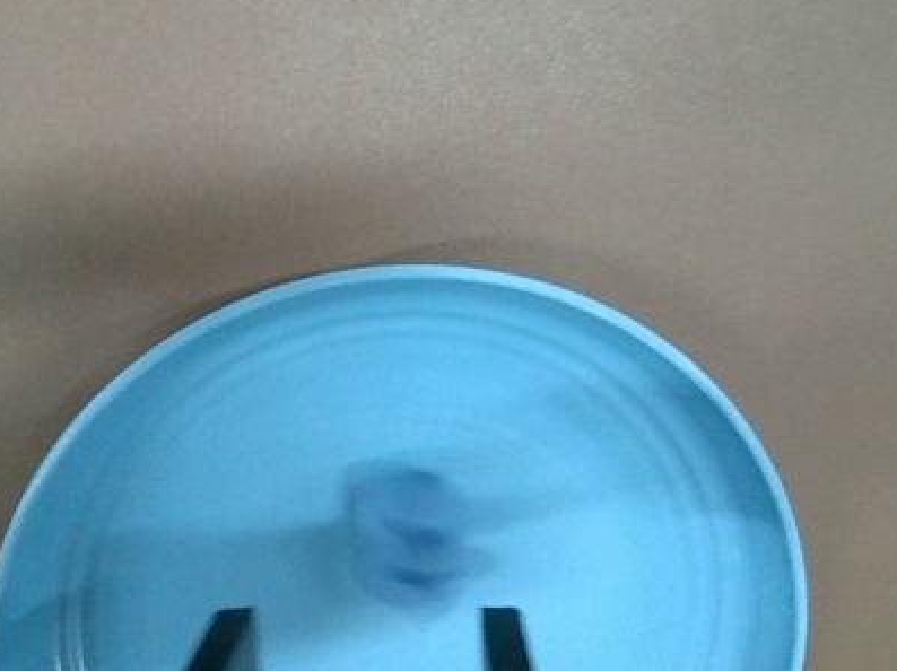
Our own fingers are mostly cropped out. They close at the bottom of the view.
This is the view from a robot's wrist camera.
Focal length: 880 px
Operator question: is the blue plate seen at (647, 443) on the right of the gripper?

Yes.

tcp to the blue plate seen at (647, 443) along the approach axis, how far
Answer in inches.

2.2 inches.

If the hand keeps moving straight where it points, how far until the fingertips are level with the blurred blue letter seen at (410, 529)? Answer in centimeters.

5.6 centimeters.

